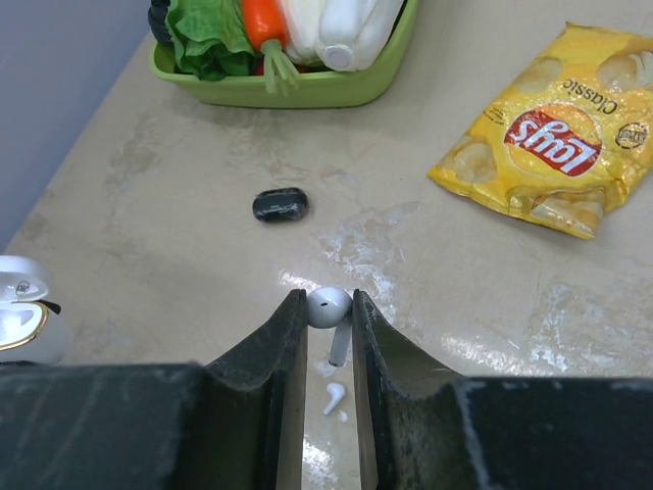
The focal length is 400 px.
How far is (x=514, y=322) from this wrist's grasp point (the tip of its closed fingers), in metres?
0.270

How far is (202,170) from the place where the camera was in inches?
21.28

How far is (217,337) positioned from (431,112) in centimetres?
35.2

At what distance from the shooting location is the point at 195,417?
0.033 m

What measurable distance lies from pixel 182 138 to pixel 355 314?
540 mm

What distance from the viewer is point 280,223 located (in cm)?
47.2

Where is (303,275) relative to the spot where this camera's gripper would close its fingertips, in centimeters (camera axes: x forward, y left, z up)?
(28.9, 3.2, -0.8)

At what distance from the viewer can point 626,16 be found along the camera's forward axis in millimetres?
437

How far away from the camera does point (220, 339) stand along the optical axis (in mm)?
440

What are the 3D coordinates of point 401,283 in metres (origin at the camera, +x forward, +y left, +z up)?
(0.403, -0.067, -0.032)

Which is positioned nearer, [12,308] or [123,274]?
[12,308]

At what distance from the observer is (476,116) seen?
44.6 centimetres

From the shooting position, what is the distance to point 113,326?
49.0 cm

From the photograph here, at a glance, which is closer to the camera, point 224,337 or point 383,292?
point 383,292

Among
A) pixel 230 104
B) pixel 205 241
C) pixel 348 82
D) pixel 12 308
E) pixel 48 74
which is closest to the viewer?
pixel 12 308

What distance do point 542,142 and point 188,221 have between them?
1.375 ft

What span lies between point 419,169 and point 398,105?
0.096 metres

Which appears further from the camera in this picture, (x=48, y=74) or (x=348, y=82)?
(x=48, y=74)

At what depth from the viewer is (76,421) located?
0.102ft

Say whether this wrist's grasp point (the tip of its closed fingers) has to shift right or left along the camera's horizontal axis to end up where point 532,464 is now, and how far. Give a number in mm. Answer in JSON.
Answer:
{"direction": "right", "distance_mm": 16}

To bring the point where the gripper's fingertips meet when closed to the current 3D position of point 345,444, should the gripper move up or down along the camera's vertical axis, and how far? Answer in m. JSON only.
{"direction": "down", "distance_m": 0.158}

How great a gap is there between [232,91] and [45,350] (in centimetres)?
40.8

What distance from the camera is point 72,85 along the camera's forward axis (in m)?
0.648

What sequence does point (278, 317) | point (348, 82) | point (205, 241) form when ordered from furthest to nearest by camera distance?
point (205, 241) > point (348, 82) > point (278, 317)

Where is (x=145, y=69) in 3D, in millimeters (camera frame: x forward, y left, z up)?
(666, 317, 304)

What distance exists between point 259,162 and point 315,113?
96 millimetres

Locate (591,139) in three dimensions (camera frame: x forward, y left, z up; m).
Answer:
(0.384, -0.249, 0.108)
